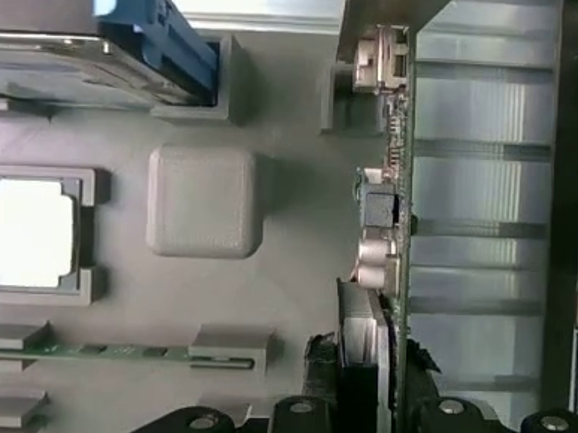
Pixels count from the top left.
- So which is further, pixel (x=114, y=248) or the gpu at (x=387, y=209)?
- Pixel (x=114, y=248).
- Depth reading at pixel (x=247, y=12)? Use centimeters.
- About 28.9 centimetres.
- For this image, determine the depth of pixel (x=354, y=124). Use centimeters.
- About 27.1 centimetres.
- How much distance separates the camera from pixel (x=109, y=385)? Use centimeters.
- About 30.1 centimetres.
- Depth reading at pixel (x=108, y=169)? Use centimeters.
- About 29.2 centimetres.
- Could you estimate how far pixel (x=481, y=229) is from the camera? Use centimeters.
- About 29.1 centimetres.
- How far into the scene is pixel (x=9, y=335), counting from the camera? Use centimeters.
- About 28.3 centimetres.
